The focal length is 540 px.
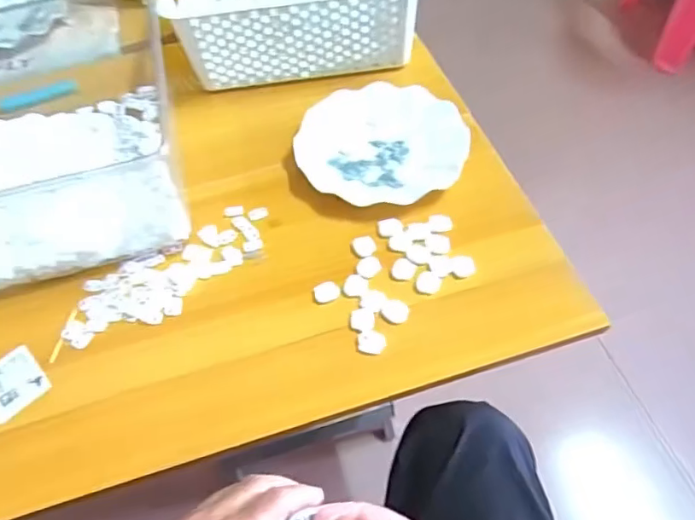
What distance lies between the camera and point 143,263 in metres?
0.551

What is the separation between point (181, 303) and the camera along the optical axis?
1.704 feet

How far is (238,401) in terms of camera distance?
0.466 meters

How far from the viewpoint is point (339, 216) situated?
559 mm

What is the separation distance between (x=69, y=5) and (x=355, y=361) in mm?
718

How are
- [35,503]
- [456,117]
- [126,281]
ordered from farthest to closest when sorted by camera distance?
1. [456,117]
2. [126,281]
3. [35,503]

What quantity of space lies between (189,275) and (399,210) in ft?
0.724

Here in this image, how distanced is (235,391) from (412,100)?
1.256 ft

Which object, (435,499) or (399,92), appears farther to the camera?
(399,92)

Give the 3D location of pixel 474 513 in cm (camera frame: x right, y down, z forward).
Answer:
(10.2, 20.5, 43.7)

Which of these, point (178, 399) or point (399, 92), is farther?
point (399, 92)

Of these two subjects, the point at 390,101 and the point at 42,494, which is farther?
the point at 390,101

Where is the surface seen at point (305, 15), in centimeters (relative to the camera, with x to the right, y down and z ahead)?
(-4.9, -28.1, 62.3)

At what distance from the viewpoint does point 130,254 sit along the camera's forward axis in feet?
1.773

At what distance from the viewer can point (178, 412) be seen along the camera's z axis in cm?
46.3

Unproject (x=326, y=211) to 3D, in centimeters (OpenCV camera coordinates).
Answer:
(-2.2, -5.0, 56.3)

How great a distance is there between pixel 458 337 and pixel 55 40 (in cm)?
72.7

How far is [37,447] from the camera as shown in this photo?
455 mm

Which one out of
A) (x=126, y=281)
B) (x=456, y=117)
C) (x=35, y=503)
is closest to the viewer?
(x=35, y=503)

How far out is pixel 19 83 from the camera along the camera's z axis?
769 millimetres

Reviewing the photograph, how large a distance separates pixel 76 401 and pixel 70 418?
16 millimetres

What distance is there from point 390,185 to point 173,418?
1.024 feet

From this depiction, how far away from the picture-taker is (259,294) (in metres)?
0.520
